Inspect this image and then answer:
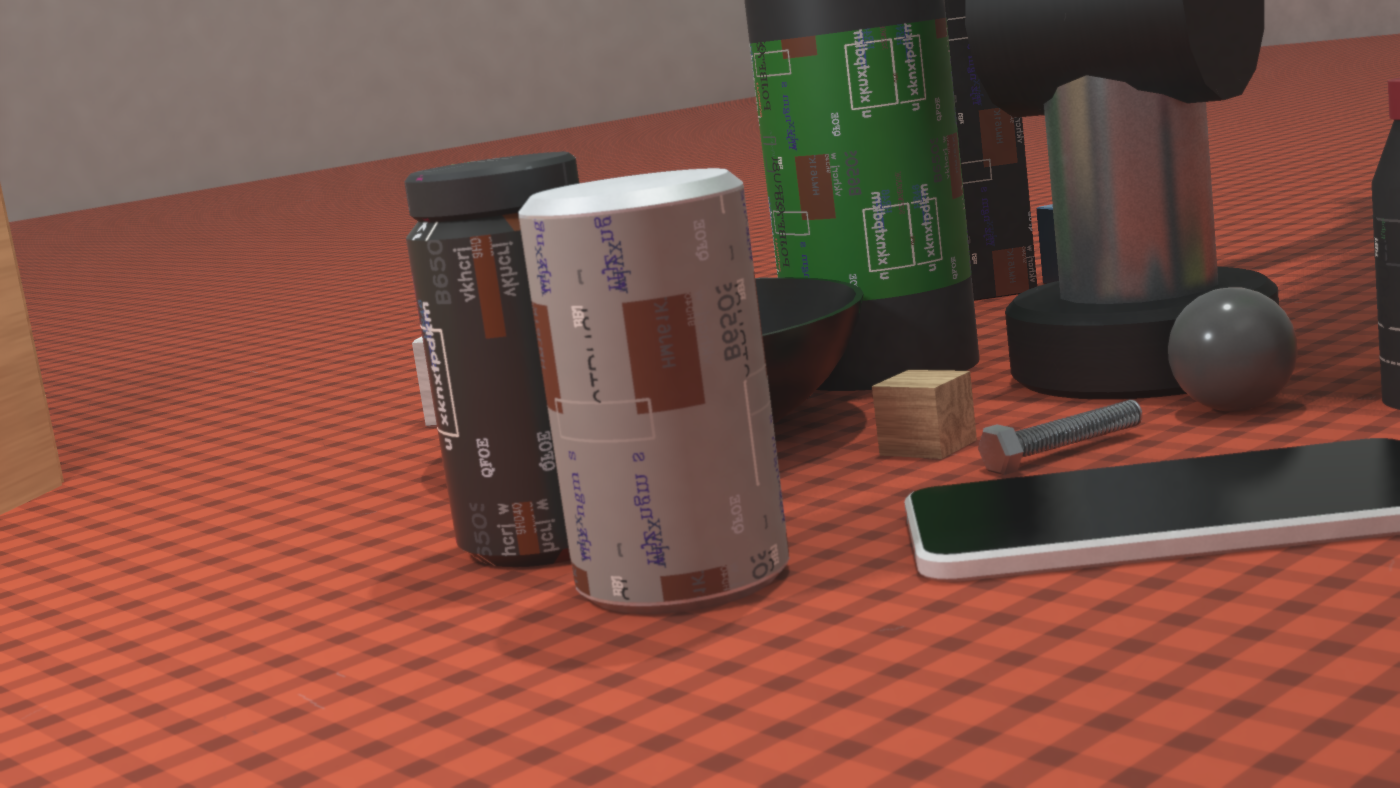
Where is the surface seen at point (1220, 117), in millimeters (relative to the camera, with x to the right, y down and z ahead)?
(575, -305, 1890)

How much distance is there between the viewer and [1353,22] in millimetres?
3213

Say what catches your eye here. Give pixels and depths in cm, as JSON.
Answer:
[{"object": "ball", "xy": [1232, 349], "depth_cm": 61.2}, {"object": "can", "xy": [657, 389], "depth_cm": 47.7}]

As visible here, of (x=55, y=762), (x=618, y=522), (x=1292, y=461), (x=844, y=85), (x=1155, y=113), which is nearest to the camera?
(x=55, y=762)

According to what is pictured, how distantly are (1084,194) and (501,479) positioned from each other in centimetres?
28.0

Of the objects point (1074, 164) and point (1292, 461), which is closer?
point (1292, 461)

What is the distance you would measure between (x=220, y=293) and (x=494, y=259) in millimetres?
997

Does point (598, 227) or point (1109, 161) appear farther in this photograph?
point (1109, 161)

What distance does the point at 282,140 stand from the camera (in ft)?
10.991

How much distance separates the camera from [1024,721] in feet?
1.279

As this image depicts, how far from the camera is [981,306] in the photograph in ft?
3.029

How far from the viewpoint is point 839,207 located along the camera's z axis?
2.425 feet

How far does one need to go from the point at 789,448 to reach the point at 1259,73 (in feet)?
6.900

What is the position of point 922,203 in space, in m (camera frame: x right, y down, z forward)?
(0.096, -0.083, 0.741)

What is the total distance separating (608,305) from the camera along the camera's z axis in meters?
0.474

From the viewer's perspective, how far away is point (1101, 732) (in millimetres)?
379

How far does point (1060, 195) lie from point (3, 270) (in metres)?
0.456

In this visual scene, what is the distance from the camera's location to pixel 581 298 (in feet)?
1.563
